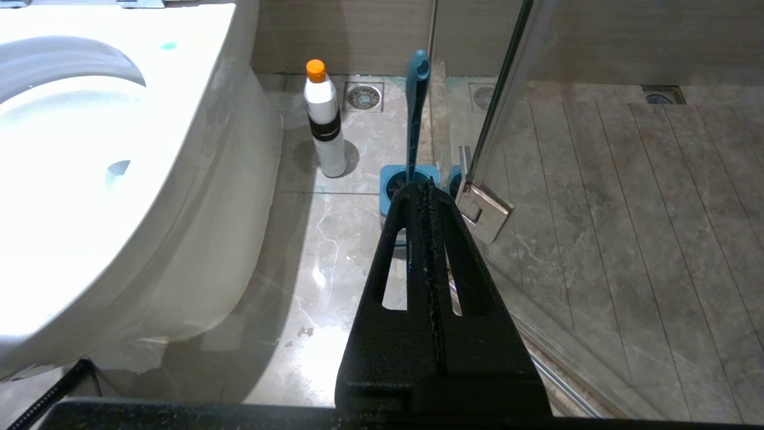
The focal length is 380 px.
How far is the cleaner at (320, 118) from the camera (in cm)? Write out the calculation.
True size ~ 5.4 cm
Edge pixels: (309, 120), (339, 115)
Apparent size = sqrt((339 - 309)**2 + (120 - 115)**2) = 30 px
Distance from the camera = focal length * true size / apparent size = 380 * 5.4 / 30 = 68.4 cm
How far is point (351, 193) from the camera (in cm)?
78.4
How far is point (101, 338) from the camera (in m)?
0.362
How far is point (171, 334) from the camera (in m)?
0.509
